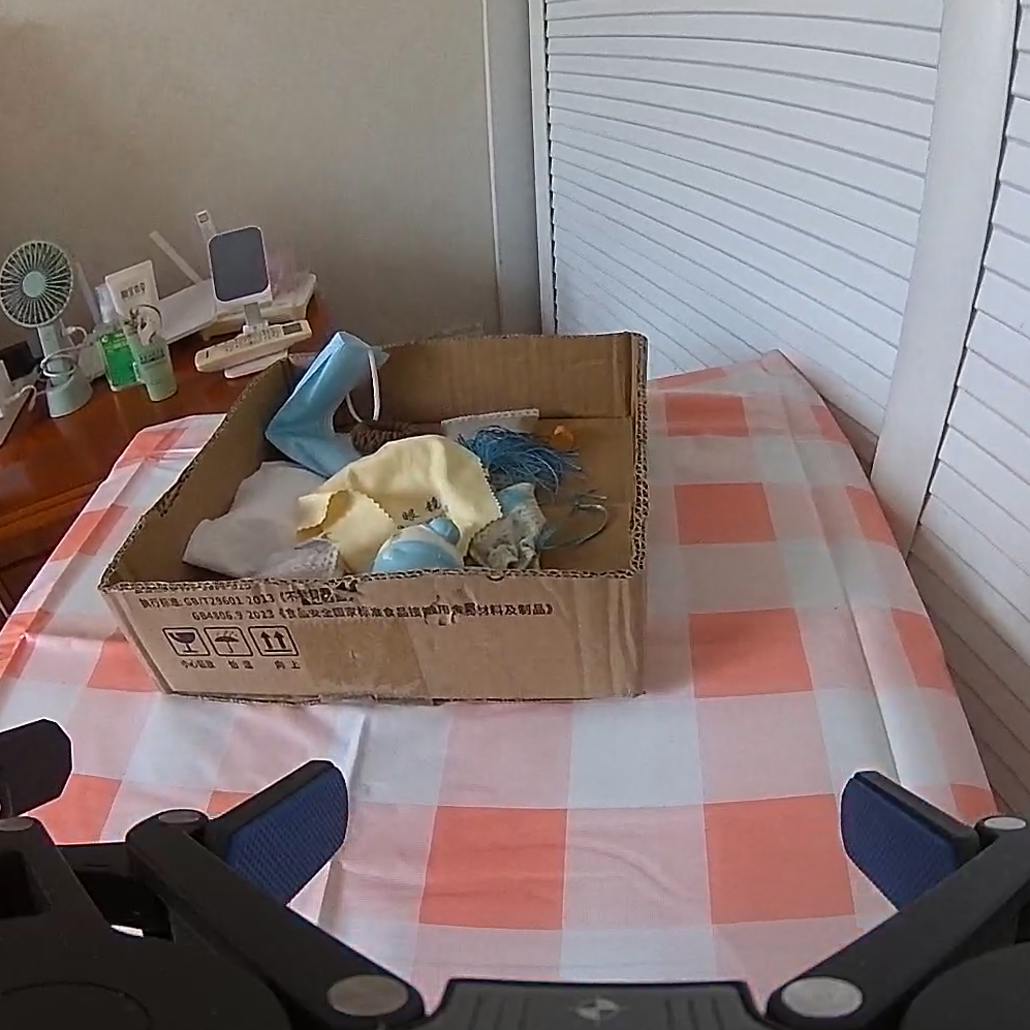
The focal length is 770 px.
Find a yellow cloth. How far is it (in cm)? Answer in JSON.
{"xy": [413, 480], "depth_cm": 40.9}
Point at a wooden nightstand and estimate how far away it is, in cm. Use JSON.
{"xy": [29, 490], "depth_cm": 60.1}
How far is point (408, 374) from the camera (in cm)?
48.7
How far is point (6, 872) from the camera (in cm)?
7.2
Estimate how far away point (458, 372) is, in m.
0.486
